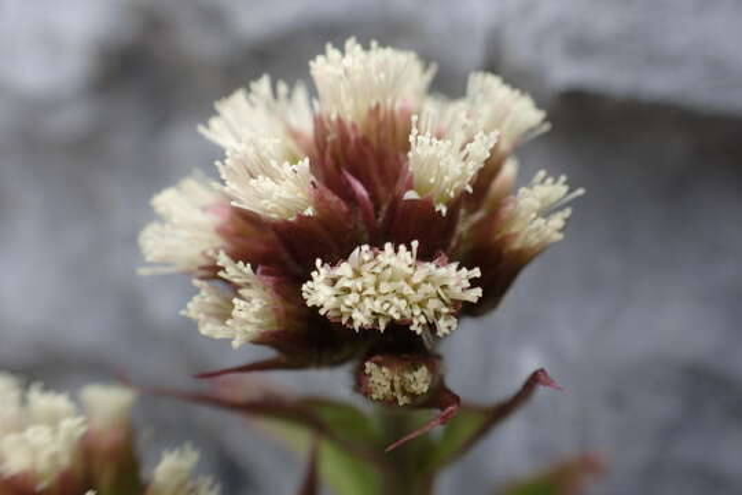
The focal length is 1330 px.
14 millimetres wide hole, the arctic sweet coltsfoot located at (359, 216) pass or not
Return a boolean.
false
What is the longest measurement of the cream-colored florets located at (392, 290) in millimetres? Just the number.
10
